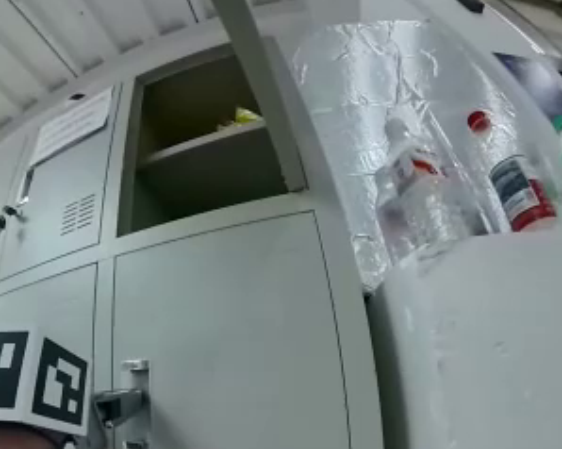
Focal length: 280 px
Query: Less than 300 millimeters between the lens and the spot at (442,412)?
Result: Yes.
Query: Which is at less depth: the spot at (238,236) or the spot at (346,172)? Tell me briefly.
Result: That's the spot at (238,236).
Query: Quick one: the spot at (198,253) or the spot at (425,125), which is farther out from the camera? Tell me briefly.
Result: Farther: the spot at (425,125)
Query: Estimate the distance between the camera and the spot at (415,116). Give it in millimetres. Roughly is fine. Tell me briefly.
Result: Close to 537 millimeters.
